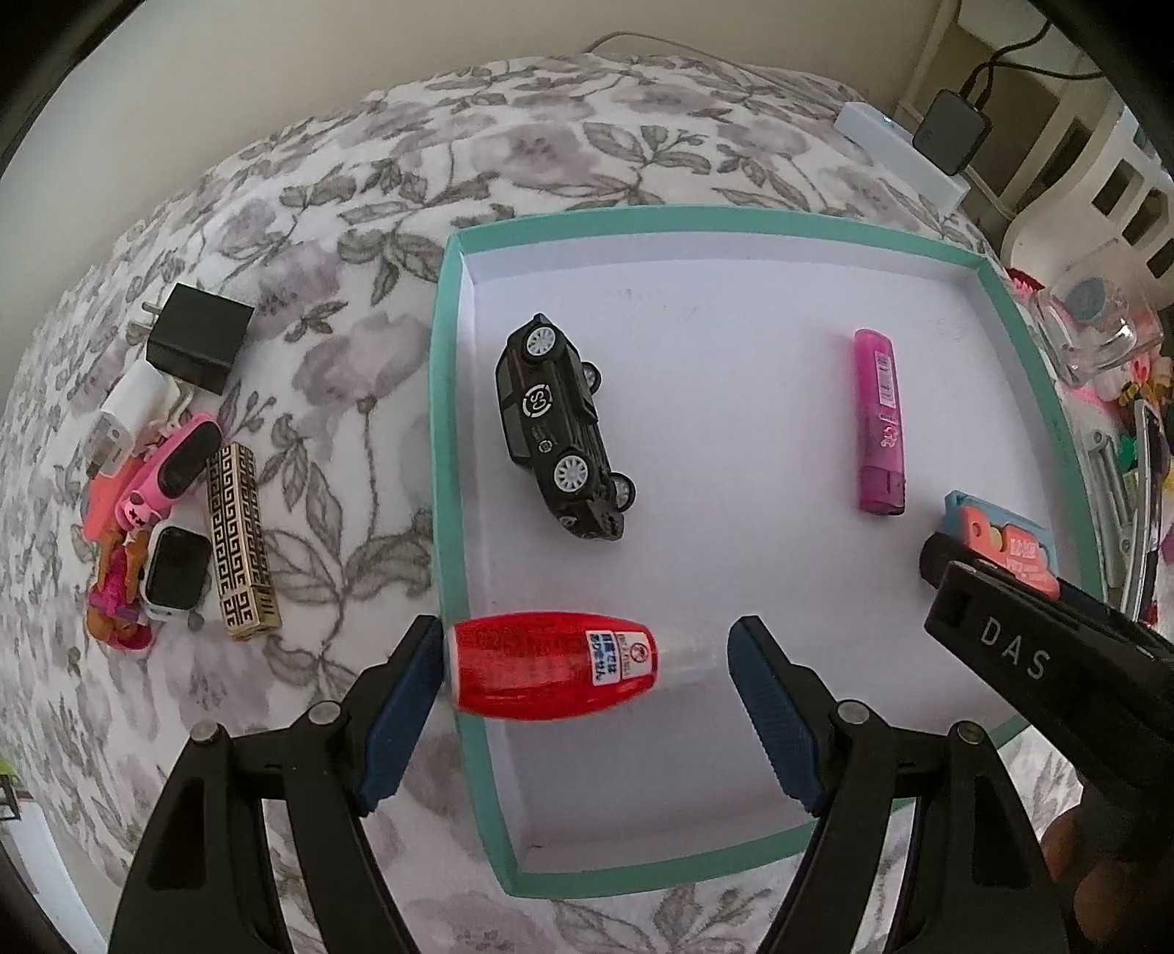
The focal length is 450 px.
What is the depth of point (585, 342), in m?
0.167
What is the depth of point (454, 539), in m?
0.128
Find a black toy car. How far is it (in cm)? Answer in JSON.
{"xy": [562, 430], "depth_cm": 12.4}
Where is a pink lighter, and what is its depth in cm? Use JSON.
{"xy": [879, 419], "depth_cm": 14.5}
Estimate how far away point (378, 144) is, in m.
0.219
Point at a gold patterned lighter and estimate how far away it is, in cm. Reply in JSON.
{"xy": [239, 540], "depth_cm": 13.9}
